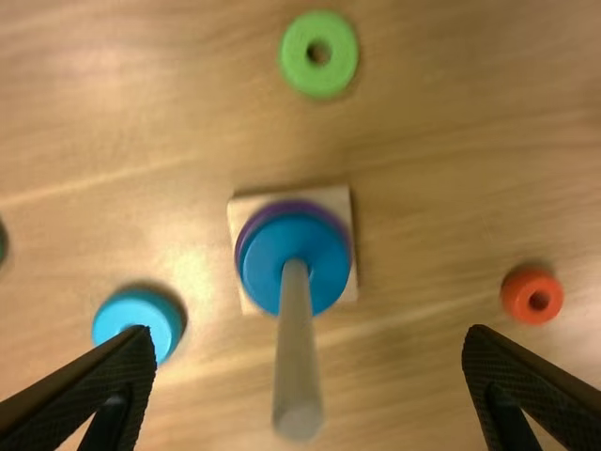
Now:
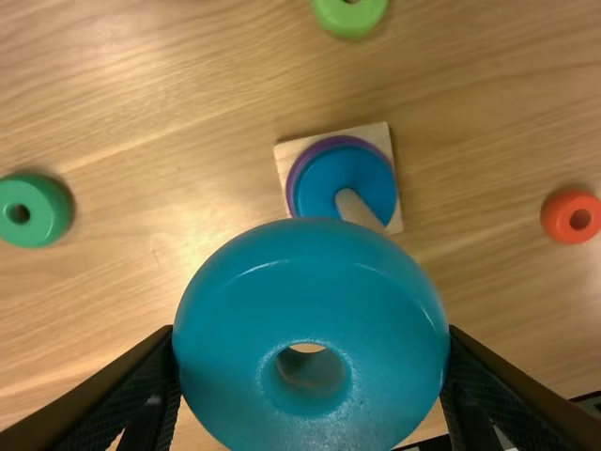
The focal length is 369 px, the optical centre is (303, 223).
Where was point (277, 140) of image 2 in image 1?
[234, 193]
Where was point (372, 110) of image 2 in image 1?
[335, 171]
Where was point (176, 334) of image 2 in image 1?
on the gripper
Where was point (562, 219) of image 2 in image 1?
[521, 298]
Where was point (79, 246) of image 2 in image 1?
[8, 286]
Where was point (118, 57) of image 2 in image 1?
[72, 94]
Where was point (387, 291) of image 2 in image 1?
moved
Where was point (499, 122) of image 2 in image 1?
[463, 195]
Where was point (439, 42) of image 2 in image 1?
[408, 111]
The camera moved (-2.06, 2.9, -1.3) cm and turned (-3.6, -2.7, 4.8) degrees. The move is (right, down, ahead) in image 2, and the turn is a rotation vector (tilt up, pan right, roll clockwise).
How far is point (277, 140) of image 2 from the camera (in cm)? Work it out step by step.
Match in image 1: (234, 193)
Lens distortion: small
Without the rotation = (234, 193) rotated by (3.6, 2.7, -4.8) degrees = (248, 175)
Shift in y = 175 - 140 = 35 px
Pixels from centre = 175 - 223 = -48 px
Depth = (focal length * move down - pixels from centre * move ahead) / shift = (369 * 2.9 - (-48) * (-1.3)) / 35 = (1070.1 - 62.4) / 35 = 1007.7 / 35 = 28.8 cm
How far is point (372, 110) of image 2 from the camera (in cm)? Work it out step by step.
Match in image 1: (335, 171)
Lens distortion: small
Without the rotation = (335, 171) rotated by (3.6, 2.7, -4.8) degrees = (348, 144)
Shift in y = 144 - 110 = 34 px
Pixels from centre = 144 - 223 = -79 px
Depth = (focal length * move down - pixels from centre * move ahead) / shift = (369 * 2.9 - (-79) * (-1.3)) / 34 = (1070.1 - 102.7) / 34 = 967.4 / 34 = 28.5 cm
